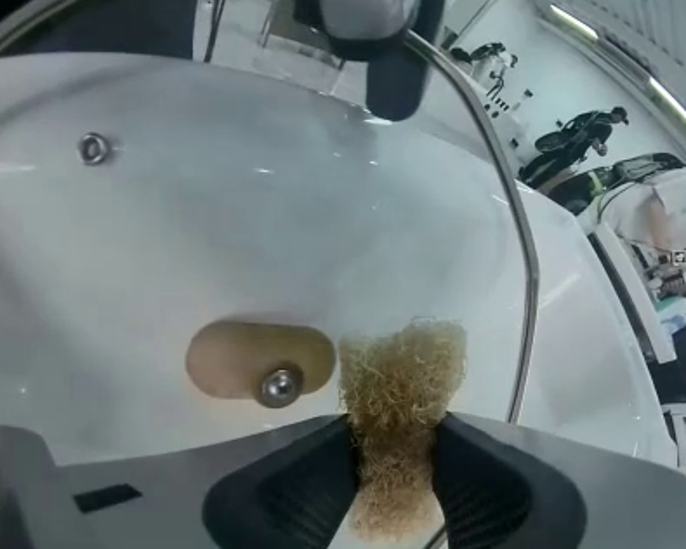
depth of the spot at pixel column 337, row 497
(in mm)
85

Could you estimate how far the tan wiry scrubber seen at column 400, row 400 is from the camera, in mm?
92

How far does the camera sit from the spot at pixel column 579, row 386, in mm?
214

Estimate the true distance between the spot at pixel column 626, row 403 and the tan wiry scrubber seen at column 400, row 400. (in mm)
306

